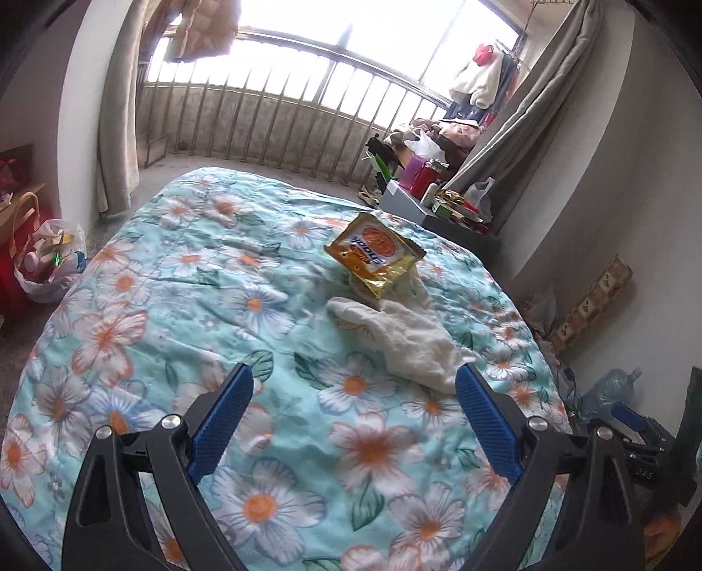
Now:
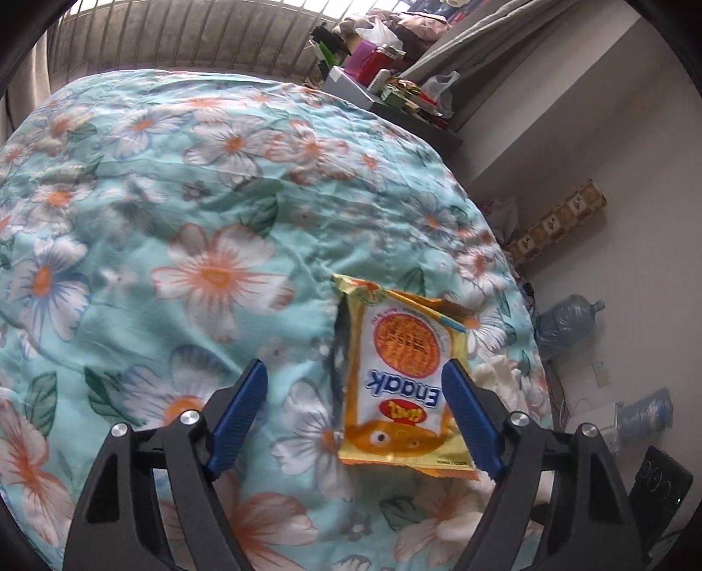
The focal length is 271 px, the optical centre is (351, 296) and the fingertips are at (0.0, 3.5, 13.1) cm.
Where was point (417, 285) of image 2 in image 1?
[468, 342]
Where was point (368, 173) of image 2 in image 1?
[437, 277]
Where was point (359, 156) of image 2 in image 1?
[431, 266]
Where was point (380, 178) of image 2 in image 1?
[444, 280]
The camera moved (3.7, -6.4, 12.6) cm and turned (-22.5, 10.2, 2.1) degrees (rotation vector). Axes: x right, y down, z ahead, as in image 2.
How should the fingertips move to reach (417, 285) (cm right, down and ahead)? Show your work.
Match in image 1: (468, 342)
Lens distortion: too large to triangulate
Depth by eye ≈ 18.8 cm
Right of the camera = (x - centre x) × depth / focal length = (417 - 351) × 18.8 / 271 = 4.6 cm
Down from the camera = (y - centre y) × depth / focal length = (285 - 296) × 18.8 / 271 = -0.8 cm
From the fingertips = (right, down, depth) - fingertips = (4.6, -0.8, 18.8) - (0.0, 3.5, 13.1) = (4.6, -4.3, 5.7) cm
Between the fingers? no
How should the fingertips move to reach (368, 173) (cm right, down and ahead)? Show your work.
Match in image 1: (437, 277)
Lens distortion: too large to triangulate
Depth by eye ≈ 20.5 cm
Right of the camera ≈ 1.4 cm
Down from the camera ≈ -10.0 cm
From the fingertips = (right, down, depth) - fingertips = (1.4, -10.0, 20.5) - (0.0, 3.5, 13.1) = (1.4, -13.5, 7.4) cm
Between the fingers? no
